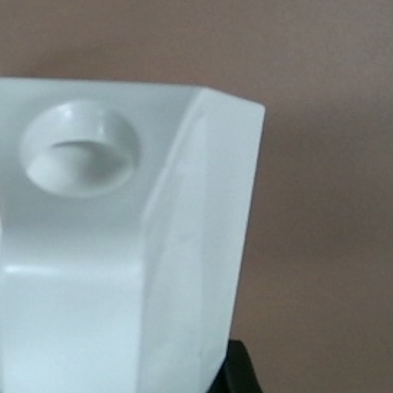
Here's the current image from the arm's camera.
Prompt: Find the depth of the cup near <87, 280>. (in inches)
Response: 3.7 in

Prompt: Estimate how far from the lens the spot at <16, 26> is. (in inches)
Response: 15.8 in

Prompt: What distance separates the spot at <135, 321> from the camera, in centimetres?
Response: 9.8 cm

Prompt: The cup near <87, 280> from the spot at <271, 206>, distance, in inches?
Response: 14.6 in

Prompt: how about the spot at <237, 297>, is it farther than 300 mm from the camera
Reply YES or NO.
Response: YES

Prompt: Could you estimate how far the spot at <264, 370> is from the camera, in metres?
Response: 0.475 m

